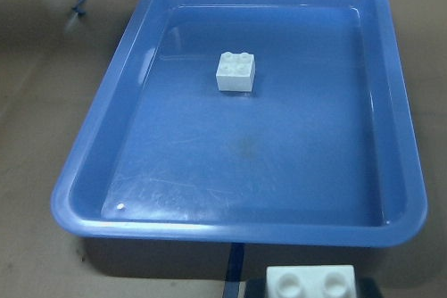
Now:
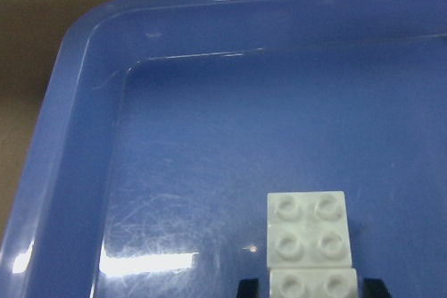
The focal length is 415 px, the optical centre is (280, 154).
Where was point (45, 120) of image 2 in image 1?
[135, 16]
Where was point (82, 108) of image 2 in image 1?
[151, 15]
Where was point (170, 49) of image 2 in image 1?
[195, 1]
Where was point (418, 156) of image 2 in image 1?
[300, 53]
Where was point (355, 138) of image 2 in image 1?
[273, 44]
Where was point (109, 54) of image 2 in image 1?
out of view
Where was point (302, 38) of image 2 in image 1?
[261, 1]
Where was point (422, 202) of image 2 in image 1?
[294, 69]
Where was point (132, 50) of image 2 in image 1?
out of view
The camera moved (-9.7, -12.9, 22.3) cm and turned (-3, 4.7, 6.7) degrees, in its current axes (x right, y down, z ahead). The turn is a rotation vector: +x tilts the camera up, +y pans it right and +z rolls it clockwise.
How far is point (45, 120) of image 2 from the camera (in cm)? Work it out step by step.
Match in image 1: (135, 16)
Lens distortion: small
Corrected for the turn = (135, 16) rotated by (3, -4.7, -6.7) degrees = (75, 7)
Parallax in y = 7 - 120 = -113 px
Pixels from centre = 7 - 154 = -147 px
Depth = (focal length × move down - pixels from centre × move ahead) / parallax = (415 × (-12.9) - (-147) × 22.3) / (-113) = (-5353.5 - (-3278.1)) / (-113) = -2075.4 / (-113) = 18.4 cm
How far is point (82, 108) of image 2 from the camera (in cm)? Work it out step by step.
Match in image 1: (151, 15)
Lens distortion: small
Corrected for the turn = (151, 15) rotated by (3, -4.7, -6.7) degrees = (92, 5)
Parallax in y = 5 - 108 = -103 px
Pixels from centre = 5 - 154 = -149 px
Depth = (focal length × move down - pixels from centre × move ahead) / parallax = (415 × (-12.9) - (-149) × 22.3) / (-103) = (-5353.5 - (-3322.7)) / (-103) = -2030.8 / (-103) = 19.7 cm
